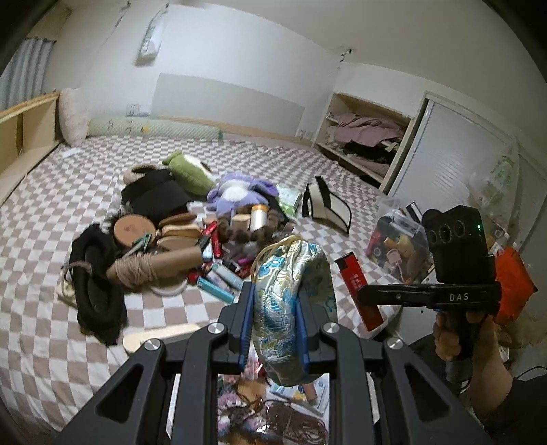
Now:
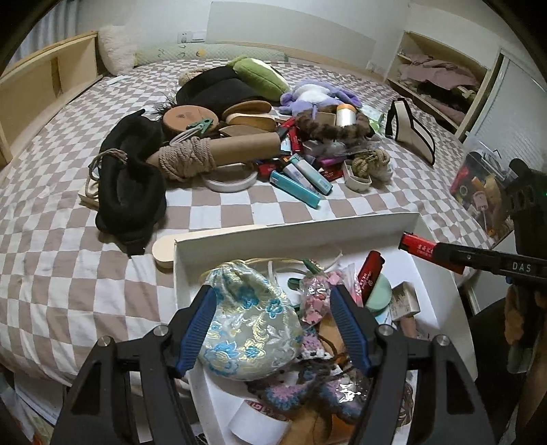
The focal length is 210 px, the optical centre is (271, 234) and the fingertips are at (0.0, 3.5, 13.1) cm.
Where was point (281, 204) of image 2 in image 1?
[206, 305]
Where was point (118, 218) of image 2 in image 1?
[95, 321]
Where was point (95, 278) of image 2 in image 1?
[86, 362]
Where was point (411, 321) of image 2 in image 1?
[310, 386]
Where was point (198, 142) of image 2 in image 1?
[142, 260]
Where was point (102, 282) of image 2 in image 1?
[92, 365]
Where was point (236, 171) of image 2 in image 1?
[172, 278]
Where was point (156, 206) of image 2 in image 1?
[119, 311]
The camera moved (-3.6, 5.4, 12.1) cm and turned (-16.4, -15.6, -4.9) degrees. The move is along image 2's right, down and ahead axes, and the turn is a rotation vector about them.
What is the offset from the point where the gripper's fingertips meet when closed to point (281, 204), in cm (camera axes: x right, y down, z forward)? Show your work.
Match in image 1: (206, 305)
Lens distortion: too large to triangulate
Depth by eye ≈ 28.6 cm
Right of the camera = (x - centre x) · depth / focal length = (281 - 271) · 28.6 / 210 = 1.4 cm
Down from the camera = (y - centre y) · depth / focal length = (204 - 234) · 28.6 / 210 = -4.1 cm
From the fingertips = (right, down, depth) - fingertips = (1.4, -4.1, 28.6) - (0.0, 3.5, 13.1) = (1.4, -7.6, 15.5) cm
Between the fingers? no
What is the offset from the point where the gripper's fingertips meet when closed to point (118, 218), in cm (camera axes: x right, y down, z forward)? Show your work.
Match in image 1: (95, 321)
Lens distortion: too large to triangulate
Depth by eye ≈ 18.8 cm
Right of the camera ≈ -17.1 cm
Down from the camera ≈ -1.8 cm
From the fingertips = (right, down, depth) - fingertips = (-17.1, -1.8, 18.8) - (0.0, 3.5, 13.1) = (-17.1, -5.3, 5.7) cm
Between the fingers? no
